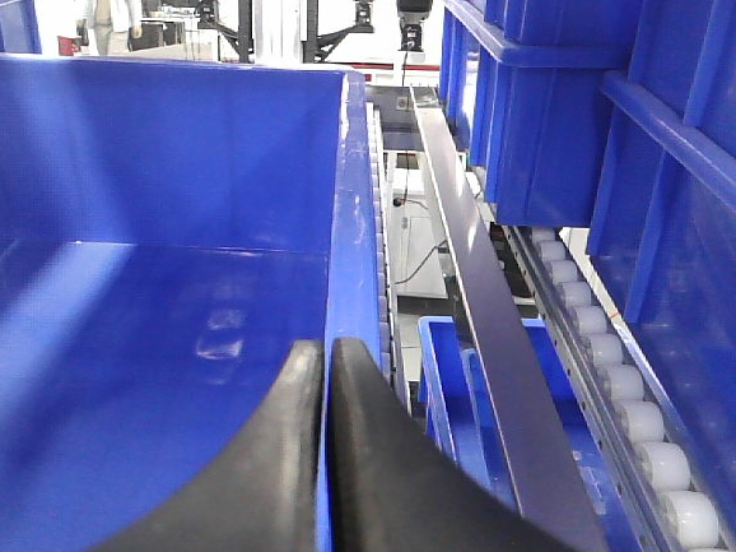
Only counting the approach direction, the big blue bin at x=664, y=223 is forward of the fingertip plane by 31.4 cm.
The lateral offset of the big blue bin at x=664, y=223 from the gripper fingertips is 24.0 cm to the right.
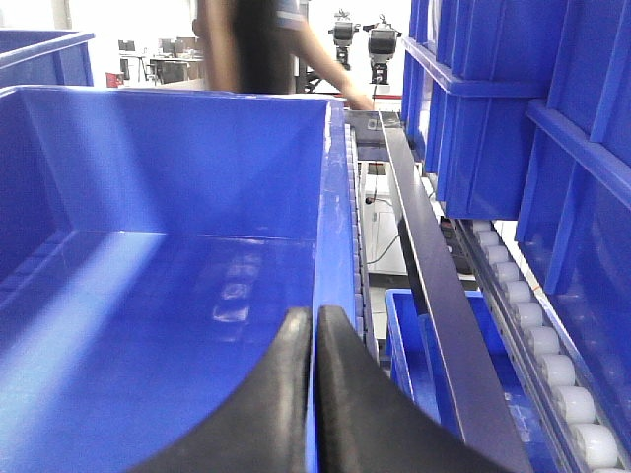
Only counting the approach direction, the big blue bin at x=575, y=217 is forward of the fingertip plane by 31.3 cm.
The lateral offset of the big blue bin at x=575, y=217 from the gripper fingertips is 23.9 cm to the right.
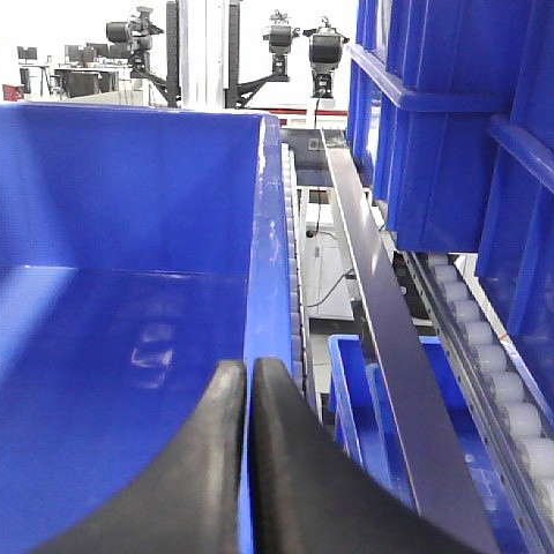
Only counting the approach direction, the big blue bin at x=548, y=253 is forward of the fingertip plane by 31.9 cm.
The lateral offset of the big blue bin at x=548, y=253 from the gripper fingertips is 23.8 cm to the right.
